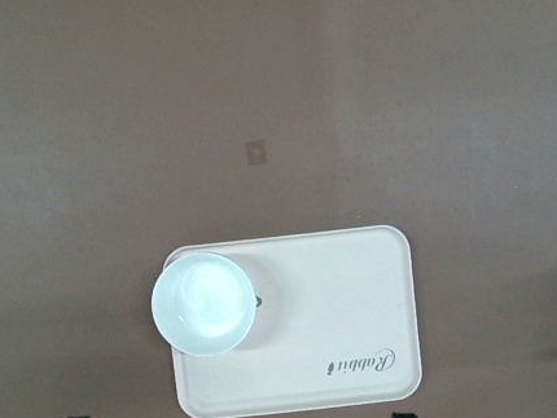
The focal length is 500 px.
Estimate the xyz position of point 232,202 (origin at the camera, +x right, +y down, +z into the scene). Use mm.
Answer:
(-57, -7, 624)

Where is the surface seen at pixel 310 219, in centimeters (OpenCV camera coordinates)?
(3.9, 1.3, 62.4)

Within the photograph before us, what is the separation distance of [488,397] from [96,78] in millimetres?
634

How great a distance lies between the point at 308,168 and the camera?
0.62 metres

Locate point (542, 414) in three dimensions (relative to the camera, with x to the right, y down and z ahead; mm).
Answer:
(335, 261, 621)

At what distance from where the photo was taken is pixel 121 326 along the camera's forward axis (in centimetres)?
62.1

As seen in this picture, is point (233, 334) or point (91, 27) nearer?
point (233, 334)

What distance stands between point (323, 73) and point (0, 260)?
0.47 meters

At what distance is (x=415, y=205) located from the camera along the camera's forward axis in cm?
62.5

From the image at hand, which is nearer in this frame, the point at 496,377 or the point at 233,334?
the point at 233,334

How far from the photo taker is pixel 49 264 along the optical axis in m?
0.62

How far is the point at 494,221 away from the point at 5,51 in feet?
2.11

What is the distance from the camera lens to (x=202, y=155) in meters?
0.62

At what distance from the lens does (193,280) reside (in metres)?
0.60

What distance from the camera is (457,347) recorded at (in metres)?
0.62

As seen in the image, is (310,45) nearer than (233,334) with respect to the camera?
No

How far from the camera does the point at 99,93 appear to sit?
625 mm

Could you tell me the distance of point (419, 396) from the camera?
0.62 metres

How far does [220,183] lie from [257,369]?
23.7cm

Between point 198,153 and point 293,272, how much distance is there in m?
0.19

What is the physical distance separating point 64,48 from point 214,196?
260mm
